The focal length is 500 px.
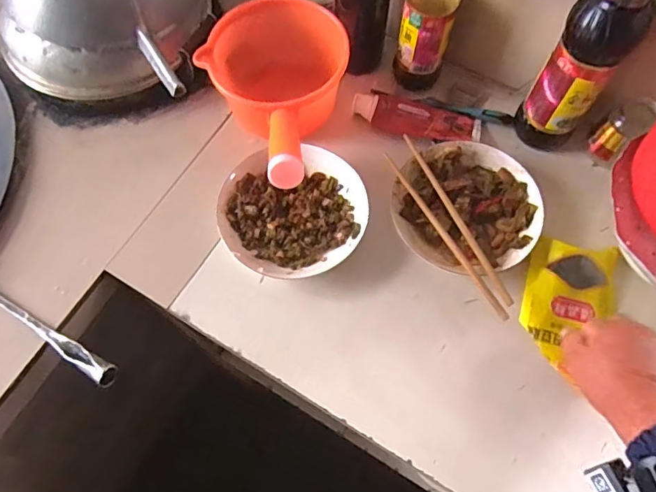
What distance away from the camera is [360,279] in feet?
1.929

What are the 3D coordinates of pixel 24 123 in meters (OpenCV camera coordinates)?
(-0.409, -0.166, 0.676)

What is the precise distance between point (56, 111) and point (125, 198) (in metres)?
0.174

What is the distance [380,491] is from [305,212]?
103.5 cm

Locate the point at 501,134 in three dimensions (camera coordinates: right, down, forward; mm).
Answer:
(228, -146, 660)

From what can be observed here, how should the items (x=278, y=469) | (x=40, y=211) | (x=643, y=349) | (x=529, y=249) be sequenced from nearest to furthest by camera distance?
1. (x=643, y=349)
2. (x=529, y=249)
3. (x=40, y=211)
4. (x=278, y=469)

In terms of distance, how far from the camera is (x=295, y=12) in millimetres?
643

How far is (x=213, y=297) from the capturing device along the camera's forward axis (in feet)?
1.895

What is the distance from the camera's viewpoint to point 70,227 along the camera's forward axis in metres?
0.612

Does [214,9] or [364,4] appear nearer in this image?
[364,4]

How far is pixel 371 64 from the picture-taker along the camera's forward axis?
2.258 feet

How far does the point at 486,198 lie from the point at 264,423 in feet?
3.209

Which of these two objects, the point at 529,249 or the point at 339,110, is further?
the point at 339,110

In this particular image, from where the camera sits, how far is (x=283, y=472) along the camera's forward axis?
1.306 metres

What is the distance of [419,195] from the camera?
1.930 ft

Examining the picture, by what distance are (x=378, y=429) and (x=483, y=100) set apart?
45.8 cm

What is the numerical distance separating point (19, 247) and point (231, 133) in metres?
0.295

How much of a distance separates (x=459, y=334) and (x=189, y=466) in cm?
96.3

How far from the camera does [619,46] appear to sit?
0.495 m

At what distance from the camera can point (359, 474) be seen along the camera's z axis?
1351 mm

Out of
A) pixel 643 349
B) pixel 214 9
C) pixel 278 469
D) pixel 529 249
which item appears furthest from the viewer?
pixel 278 469

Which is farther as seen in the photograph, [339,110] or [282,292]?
[339,110]

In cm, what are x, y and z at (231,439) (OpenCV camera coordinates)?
(-25.1, 50.2, 129.9)
